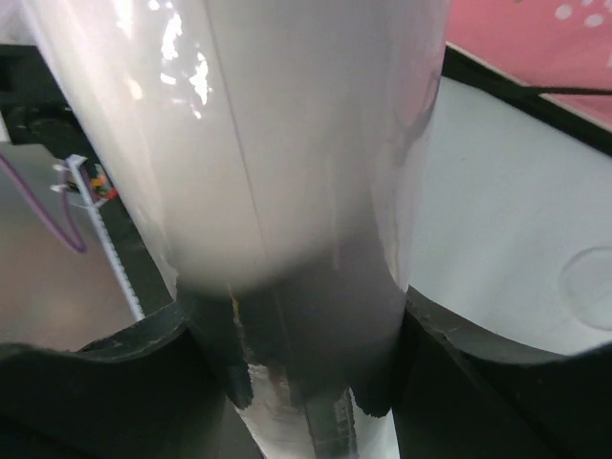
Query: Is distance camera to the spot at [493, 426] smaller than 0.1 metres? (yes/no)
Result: yes
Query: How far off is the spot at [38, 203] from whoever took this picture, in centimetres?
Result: I'd estimate 51.2 centimetres.
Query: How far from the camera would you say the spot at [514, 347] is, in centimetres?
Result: 7.1 centimetres from the camera.
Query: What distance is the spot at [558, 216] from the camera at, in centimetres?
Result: Close to 30.7 centimetres.
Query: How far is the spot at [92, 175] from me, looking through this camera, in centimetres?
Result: Estimated at 48.3 centimetres.
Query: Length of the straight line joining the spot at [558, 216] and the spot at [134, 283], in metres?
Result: They're about 0.440 metres apart.
